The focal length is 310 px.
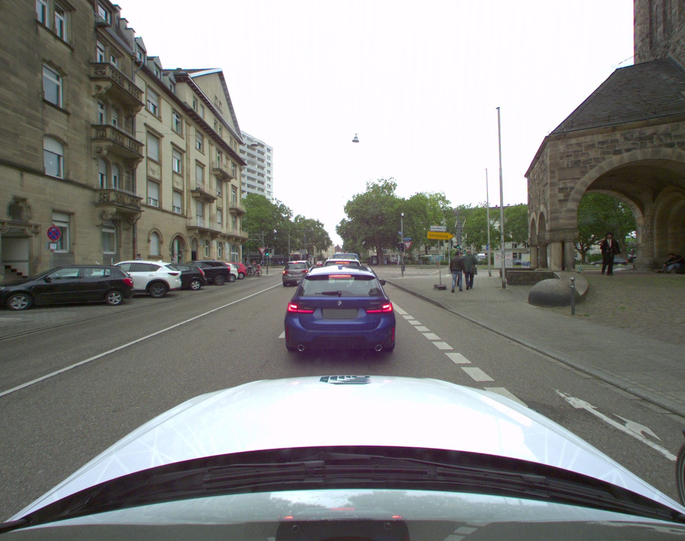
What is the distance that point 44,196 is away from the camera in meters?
14.6

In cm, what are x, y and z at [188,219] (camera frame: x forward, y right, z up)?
(2851, -1447, 472)

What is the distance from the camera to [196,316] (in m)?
8.94

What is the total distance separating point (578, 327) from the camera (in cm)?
644

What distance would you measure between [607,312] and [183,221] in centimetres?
2957

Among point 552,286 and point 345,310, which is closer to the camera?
point 345,310

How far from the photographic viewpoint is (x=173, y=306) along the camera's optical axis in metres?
11.6

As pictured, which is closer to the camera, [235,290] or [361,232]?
[235,290]

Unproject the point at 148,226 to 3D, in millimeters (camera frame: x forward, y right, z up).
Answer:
(22654, -14454, 3283)

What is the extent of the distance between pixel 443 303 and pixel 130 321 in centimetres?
947

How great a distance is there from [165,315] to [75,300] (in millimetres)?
4005

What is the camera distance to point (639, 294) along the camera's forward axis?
364 inches

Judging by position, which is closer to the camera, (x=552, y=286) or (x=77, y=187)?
(x=552, y=286)

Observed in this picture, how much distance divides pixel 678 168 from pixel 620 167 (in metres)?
1.80

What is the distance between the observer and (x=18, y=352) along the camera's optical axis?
574cm

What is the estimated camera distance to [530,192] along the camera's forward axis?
19.3 m

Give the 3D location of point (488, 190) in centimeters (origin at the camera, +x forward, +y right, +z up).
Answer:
(2220, 1059, 580)

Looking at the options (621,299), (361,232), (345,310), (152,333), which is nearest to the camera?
(345,310)

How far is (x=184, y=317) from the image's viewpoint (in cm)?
898

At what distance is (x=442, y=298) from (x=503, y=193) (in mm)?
5860

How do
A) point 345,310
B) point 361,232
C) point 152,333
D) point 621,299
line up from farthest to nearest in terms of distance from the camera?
point 361,232 > point 621,299 > point 152,333 > point 345,310

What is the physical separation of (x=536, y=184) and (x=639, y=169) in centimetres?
410

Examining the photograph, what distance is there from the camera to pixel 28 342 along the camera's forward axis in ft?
21.1
